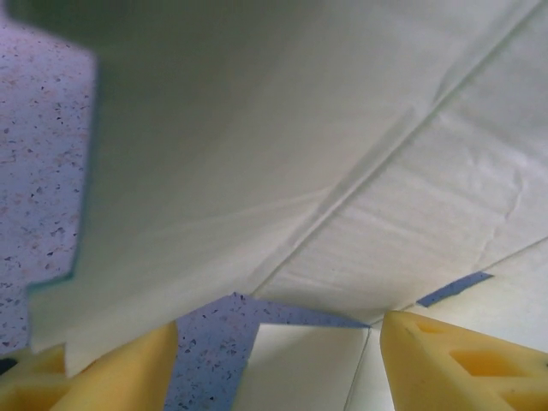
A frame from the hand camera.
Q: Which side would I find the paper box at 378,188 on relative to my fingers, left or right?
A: Right
